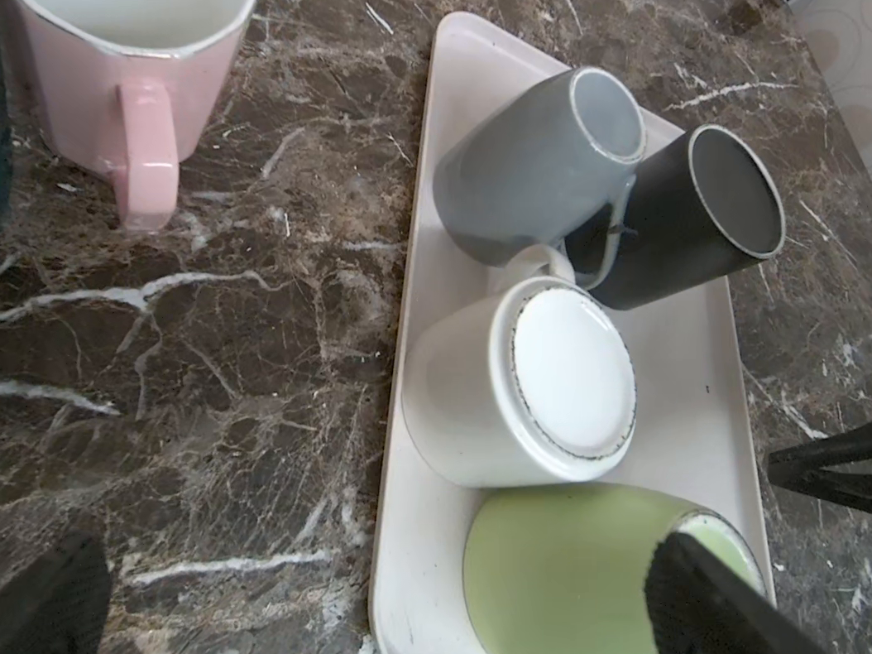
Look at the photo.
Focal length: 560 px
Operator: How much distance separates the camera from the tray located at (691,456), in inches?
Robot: ~14.3 in
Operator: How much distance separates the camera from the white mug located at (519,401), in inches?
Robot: ~8.6 in
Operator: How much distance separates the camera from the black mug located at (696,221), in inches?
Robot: ~11.9 in
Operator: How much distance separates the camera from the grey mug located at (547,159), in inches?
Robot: ~10.9 in
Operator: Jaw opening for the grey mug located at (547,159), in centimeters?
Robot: ~7.0 cm
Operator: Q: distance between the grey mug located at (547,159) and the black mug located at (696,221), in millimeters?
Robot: ~96 mm
